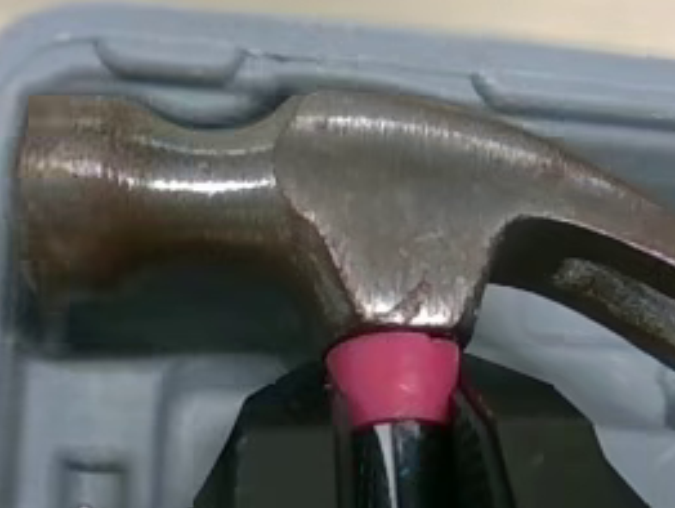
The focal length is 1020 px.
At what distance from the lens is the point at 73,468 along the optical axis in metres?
0.102

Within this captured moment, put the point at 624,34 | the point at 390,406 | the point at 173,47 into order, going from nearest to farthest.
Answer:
1. the point at 390,406
2. the point at 173,47
3. the point at 624,34

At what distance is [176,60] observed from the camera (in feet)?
0.361

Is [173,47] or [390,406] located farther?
[173,47]

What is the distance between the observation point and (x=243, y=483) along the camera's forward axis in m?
0.073

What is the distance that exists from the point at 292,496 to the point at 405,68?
0.057m

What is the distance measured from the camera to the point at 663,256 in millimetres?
99

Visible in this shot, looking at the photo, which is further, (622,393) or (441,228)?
(622,393)

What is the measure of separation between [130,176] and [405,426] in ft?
0.113

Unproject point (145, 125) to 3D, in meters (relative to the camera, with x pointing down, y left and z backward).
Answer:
(-0.012, 0.019, -0.098)

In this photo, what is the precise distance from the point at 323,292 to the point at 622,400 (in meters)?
0.043

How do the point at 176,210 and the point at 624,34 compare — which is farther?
the point at 624,34

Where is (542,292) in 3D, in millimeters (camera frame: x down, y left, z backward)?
(4, -21, -107)

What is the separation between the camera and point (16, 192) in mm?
97

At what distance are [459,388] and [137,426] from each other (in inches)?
1.38

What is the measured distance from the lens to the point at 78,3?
111 mm

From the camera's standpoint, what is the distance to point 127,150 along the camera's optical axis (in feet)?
0.314

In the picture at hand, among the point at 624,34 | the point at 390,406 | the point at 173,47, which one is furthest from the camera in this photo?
the point at 624,34

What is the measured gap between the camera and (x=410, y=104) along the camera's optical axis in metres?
0.100

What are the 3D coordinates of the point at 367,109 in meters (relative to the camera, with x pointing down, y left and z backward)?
(-0.014, -0.003, -0.099)

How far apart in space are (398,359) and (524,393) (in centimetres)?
1.1

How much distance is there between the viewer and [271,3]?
5.19 inches
